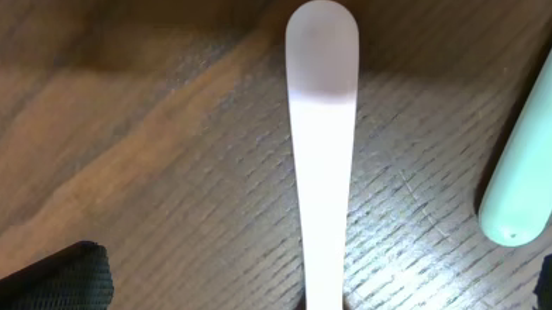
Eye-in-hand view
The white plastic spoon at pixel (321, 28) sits 3 in from the gripper's fingertips.
